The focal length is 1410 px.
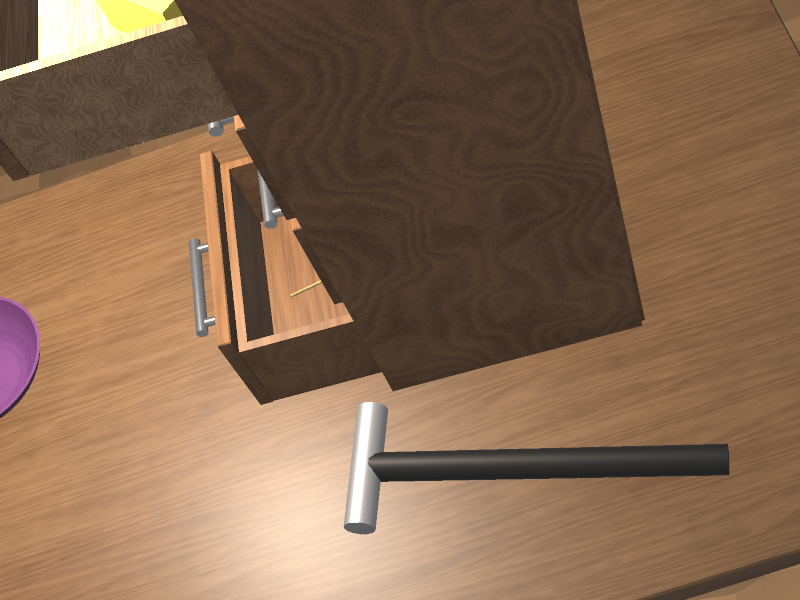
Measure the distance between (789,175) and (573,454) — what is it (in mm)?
333

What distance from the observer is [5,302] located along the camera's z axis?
4.443 ft

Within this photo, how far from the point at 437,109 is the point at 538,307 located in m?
0.28

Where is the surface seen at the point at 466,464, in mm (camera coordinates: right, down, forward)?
(55, 135, 1158)

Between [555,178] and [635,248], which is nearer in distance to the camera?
[555,178]

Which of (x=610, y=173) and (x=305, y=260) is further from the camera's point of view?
(x=305, y=260)

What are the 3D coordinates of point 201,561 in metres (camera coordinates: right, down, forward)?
(-0.169, 0.223, 1.201)

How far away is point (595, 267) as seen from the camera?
1125 mm

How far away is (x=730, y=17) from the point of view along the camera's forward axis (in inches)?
53.51

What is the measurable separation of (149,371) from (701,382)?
50.7cm

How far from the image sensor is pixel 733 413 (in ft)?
3.77

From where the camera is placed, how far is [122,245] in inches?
55.31

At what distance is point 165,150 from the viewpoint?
1.46 metres

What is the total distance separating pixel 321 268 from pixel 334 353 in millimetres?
130

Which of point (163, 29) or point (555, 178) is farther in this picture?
point (555, 178)

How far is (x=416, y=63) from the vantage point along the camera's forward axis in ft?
2.95

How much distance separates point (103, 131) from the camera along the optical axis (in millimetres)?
932
